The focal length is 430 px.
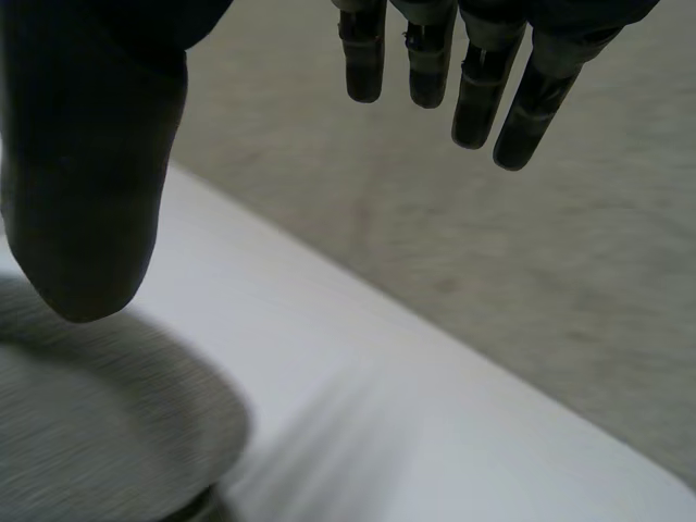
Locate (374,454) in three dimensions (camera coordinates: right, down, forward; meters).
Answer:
(0.031, 0.201, 0.435)

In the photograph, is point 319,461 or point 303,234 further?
point 303,234

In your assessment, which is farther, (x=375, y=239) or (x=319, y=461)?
(x=375, y=239)

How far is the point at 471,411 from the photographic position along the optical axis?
55.2cm

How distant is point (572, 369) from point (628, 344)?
8.3 cm

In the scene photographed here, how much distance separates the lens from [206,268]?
22.50 inches

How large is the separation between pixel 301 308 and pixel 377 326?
12.3 cm

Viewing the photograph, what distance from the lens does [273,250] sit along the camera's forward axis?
0.708 m

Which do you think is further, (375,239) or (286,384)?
(375,239)

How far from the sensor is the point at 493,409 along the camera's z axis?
0.575 meters

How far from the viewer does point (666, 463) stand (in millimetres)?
609

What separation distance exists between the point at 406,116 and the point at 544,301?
35.2cm

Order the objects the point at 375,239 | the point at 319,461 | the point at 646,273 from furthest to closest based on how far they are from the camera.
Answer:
the point at 375,239 → the point at 646,273 → the point at 319,461

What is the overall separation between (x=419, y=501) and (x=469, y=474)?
0.081 m

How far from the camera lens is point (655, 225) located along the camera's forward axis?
0.562m

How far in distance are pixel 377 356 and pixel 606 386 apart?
0.349m

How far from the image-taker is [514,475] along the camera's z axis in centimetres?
49.0

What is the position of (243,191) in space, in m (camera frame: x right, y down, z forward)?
(-0.195, -0.126, 0.826)

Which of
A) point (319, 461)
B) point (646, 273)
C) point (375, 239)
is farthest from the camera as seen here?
point (375, 239)

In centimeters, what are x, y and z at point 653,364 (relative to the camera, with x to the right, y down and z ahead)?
(43.2, 15.0, 59.3)

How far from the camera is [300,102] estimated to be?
29.23 inches

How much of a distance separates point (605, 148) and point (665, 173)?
0.078m

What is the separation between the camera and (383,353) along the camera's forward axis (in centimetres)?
57.8
